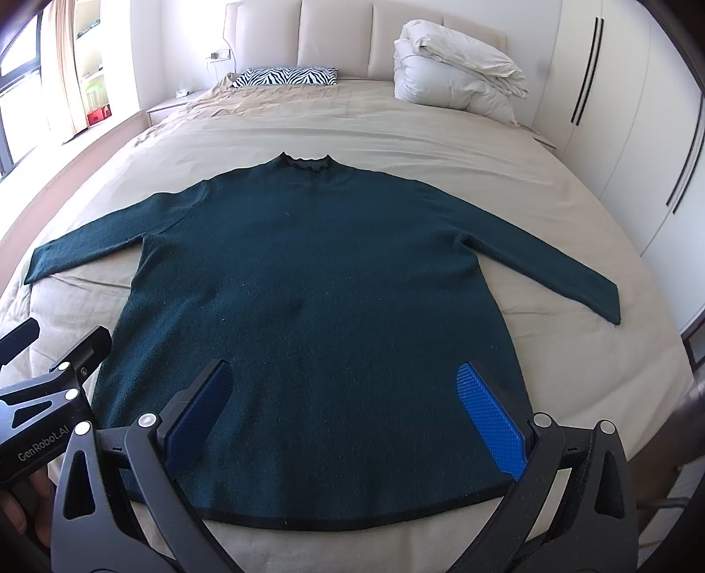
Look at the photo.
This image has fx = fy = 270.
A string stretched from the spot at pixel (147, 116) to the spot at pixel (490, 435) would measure 87 in.
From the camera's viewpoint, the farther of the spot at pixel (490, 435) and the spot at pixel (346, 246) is the spot at pixel (346, 246).
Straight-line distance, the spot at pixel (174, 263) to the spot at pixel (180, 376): 7 in.
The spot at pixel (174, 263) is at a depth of 13 in.
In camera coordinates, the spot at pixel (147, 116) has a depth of 49 in.
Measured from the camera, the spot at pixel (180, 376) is 9 in away.
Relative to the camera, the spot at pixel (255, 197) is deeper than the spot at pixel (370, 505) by 10 in.
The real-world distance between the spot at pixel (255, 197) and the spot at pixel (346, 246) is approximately 7 in.
